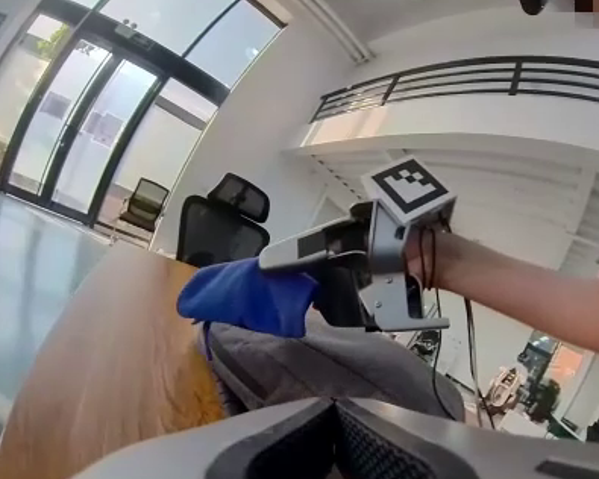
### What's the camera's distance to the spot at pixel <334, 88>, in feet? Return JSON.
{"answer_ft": 13.5}

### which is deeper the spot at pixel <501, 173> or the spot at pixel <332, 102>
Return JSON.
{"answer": "spot at pixel <332, 102>"}

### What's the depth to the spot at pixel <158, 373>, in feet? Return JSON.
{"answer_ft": 0.8}

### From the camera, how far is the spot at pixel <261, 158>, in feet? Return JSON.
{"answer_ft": 12.4}

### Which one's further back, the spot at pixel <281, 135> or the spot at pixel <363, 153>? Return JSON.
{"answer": "spot at pixel <281, 135>"}

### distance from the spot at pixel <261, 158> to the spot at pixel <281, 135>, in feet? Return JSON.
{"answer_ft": 1.7}

